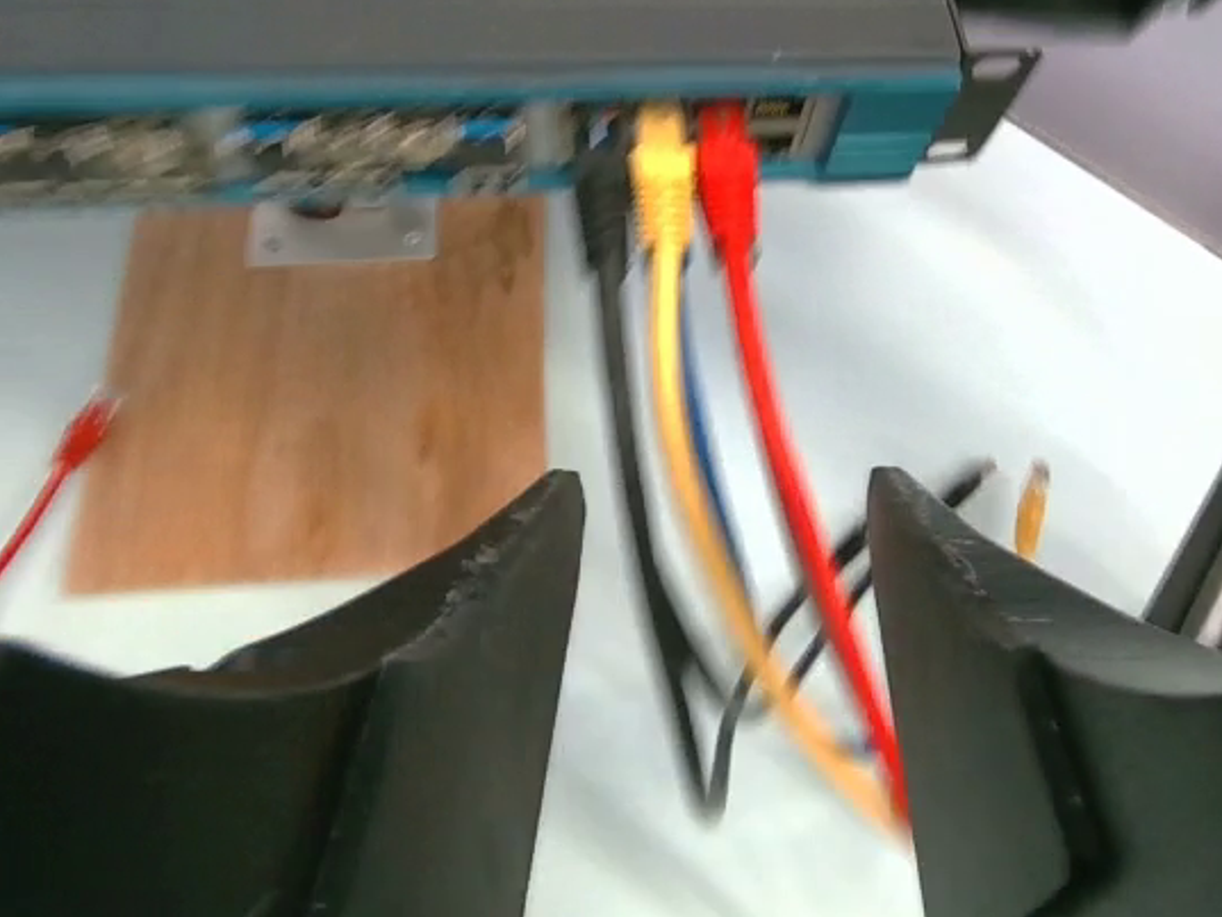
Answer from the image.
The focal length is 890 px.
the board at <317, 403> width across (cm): 20.8
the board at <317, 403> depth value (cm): 45.4
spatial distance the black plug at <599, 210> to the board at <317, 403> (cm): 32.5
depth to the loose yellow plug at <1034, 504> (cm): 47.5
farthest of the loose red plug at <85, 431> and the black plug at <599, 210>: loose red plug
